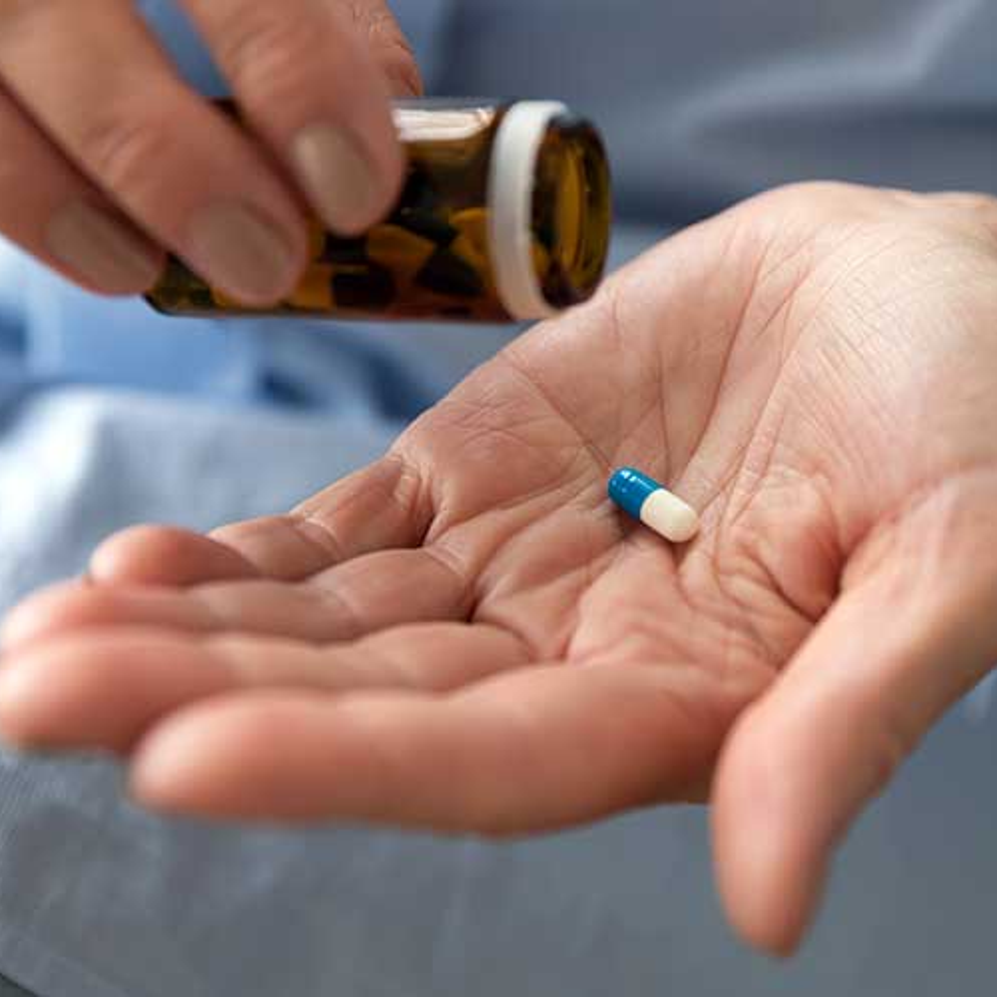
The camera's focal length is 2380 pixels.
width of the blue and white capsule: 0.7 cm.
camera depth of the blue and white capsule: 37.5 cm.
